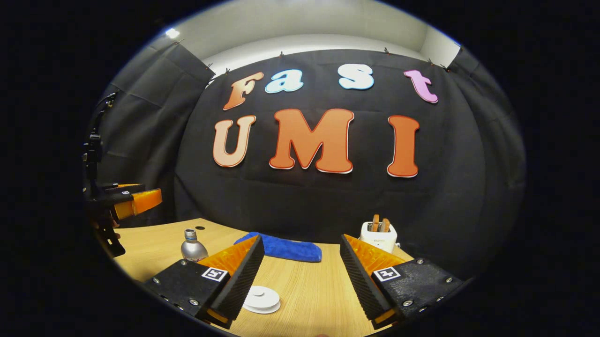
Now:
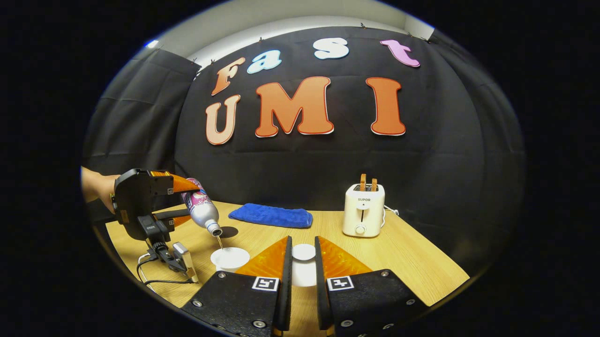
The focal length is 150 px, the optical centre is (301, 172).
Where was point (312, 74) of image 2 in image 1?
[335, 104]
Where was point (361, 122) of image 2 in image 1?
[377, 161]
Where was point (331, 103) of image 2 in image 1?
[351, 140]
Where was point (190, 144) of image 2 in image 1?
[194, 159]
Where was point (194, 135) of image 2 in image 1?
[199, 150]
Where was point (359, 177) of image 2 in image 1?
[371, 217]
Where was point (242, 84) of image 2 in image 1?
[258, 103]
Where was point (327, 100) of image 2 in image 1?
[349, 137]
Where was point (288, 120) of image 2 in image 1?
[307, 155]
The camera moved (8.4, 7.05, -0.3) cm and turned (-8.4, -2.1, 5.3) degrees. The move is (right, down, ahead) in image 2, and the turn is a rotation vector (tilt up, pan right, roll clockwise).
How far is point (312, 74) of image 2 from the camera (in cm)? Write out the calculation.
Match in image 1: (335, 104)
Lens distortion: too large to triangulate
Depth by eye: about 54.5 cm
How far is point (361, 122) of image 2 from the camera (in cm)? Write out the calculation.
Match in image 1: (377, 161)
Lens distortion: too large to triangulate
Depth by eye: about 50.2 cm
